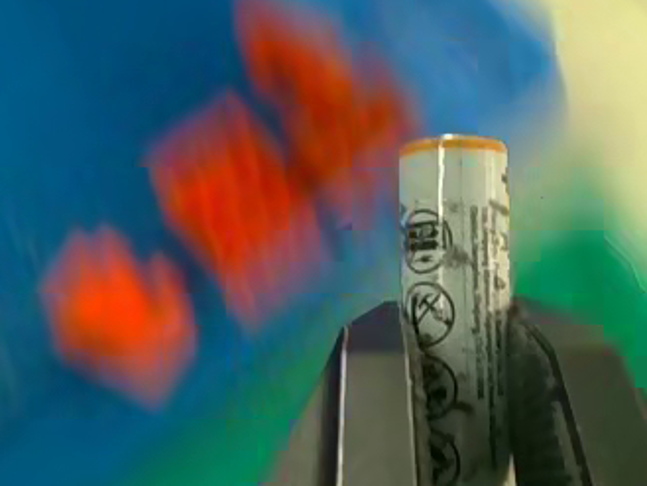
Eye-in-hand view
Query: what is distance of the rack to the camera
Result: No rack in view, so I can't say.
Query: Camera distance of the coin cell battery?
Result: I don't see any coin cell battery in this image.
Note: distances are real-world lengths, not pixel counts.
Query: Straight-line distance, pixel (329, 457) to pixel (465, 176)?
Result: 4.4 cm
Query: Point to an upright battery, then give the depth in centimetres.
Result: (453, 321), 9.3 cm
